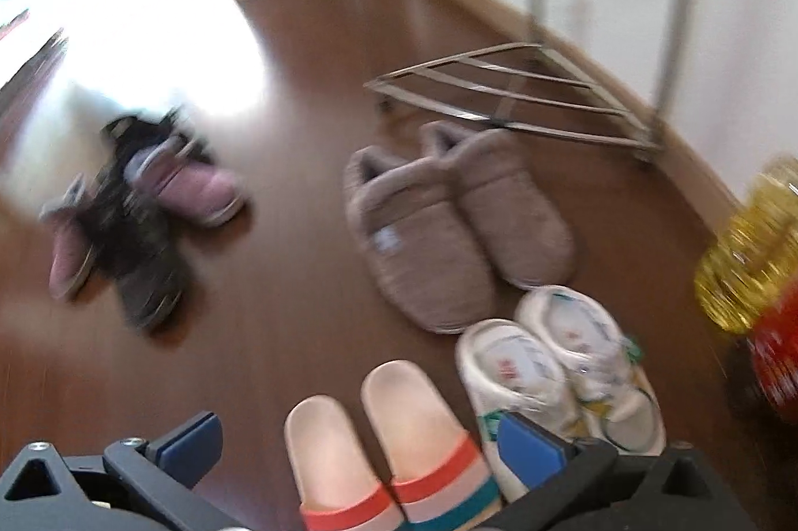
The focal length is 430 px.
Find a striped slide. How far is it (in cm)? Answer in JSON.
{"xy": [443, 484], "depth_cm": 37.5}
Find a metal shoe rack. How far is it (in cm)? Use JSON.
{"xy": [642, 133], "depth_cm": 53.1}
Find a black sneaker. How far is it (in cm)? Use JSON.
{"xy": [126, 230], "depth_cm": 58.5}
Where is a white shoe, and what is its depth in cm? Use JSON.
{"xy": [574, 326], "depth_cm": 43.5}
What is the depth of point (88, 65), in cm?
154.0
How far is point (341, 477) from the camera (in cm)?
43.7
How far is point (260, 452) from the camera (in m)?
0.489
